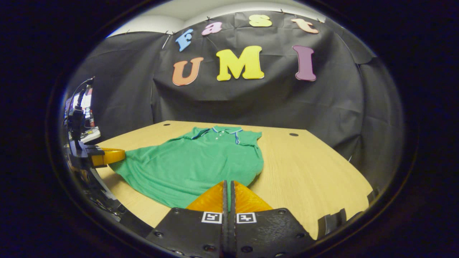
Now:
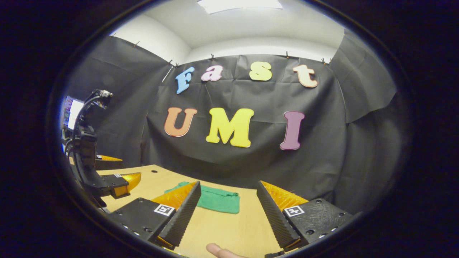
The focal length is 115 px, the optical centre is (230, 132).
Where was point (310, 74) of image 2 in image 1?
[309, 25]
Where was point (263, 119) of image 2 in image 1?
[272, 53]
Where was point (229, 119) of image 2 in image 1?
[238, 56]
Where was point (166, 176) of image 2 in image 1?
[179, 126]
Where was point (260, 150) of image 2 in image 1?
[275, 80]
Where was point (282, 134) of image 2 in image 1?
[296, 65]
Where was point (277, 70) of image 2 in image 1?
[276, 20]
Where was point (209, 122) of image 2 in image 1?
[217, 63]
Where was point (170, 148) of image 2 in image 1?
[181, 97]
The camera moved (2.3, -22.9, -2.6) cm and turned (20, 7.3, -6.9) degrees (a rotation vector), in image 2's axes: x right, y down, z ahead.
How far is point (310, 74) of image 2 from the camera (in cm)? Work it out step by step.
Match in image 1: (309, 25)
Lens distortion: too large to triangulate
Estimated depth ≈ 72.3 cm
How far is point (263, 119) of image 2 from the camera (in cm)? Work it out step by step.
Match in image 1: (272, 53)
Lens distortion: too large to triangulate
Estimated depth ≈ 77.4 cm
